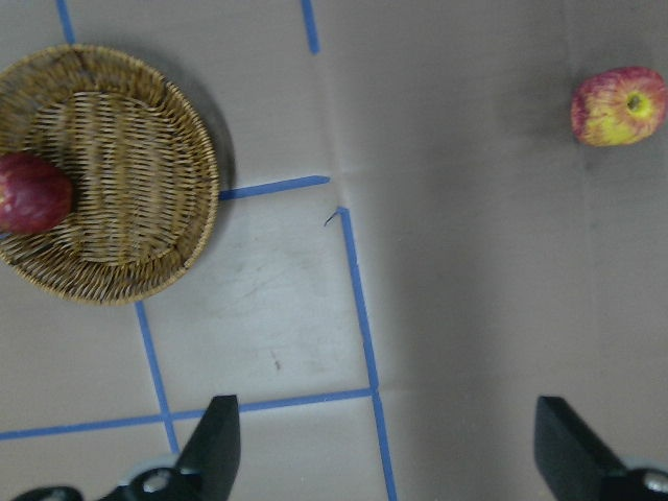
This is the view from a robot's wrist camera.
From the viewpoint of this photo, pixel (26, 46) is 47 centimetres away.
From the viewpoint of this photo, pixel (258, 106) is 48 centimetres away.
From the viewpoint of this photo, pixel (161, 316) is 53 centimetres away.
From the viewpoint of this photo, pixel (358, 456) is 55 centimetres away.
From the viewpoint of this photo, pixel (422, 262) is 51 centimetres away.
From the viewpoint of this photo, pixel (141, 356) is 54 centimetres away.
